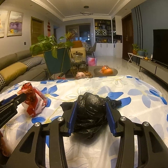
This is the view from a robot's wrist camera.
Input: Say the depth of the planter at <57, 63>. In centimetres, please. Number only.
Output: 44.4
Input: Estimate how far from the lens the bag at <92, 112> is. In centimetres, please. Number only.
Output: 10.2
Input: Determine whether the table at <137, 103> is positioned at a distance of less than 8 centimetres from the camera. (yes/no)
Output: No
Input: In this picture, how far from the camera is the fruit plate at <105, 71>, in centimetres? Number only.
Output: 64.8
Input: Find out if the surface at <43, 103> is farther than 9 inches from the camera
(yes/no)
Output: No
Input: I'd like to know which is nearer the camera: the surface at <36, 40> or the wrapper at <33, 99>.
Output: wrapper at <33, 99>
